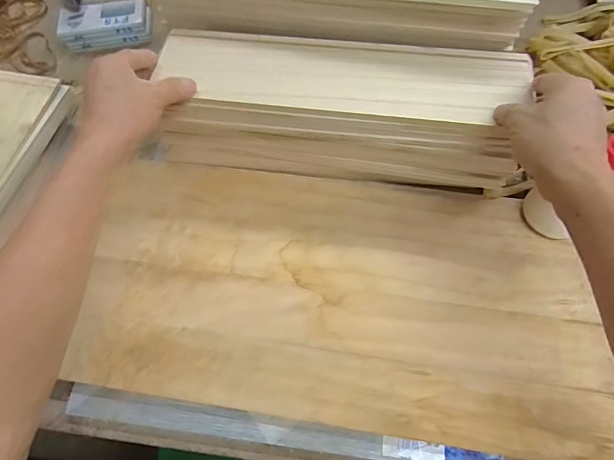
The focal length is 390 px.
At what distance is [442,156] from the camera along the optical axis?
0.406 metres

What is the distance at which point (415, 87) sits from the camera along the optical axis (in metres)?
0.380

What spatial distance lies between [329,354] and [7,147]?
421 mm

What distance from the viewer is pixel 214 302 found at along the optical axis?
0.391m

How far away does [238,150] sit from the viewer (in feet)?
1.478

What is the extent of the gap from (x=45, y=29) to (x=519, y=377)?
802 millimetres

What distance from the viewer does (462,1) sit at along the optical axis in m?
0.379

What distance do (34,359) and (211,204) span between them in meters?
0.241

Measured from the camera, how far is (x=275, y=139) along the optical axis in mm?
426

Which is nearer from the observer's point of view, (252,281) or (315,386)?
(315,386)

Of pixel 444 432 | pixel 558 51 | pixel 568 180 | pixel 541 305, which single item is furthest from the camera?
pixel 558 51

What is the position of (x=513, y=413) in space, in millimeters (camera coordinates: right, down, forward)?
(180, 160, 341)

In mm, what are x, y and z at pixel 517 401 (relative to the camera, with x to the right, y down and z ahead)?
(186, 151, 345)

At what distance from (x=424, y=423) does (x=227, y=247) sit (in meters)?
0.253

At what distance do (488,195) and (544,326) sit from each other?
147 mm

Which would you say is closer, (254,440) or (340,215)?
(254,440)

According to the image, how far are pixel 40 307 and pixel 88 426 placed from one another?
0.605ft

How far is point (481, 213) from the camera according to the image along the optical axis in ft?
1.406

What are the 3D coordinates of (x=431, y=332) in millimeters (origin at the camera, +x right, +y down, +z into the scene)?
(119, 98, 371)

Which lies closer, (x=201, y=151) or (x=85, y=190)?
(x=85, y=190)

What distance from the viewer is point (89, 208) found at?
28.0cm

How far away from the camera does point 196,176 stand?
462mm

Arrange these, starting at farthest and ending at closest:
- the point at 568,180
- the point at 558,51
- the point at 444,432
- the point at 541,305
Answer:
1. the point at 558,51
2. the point at 541,305
3. the point at 444,432
4. the point at 568,180
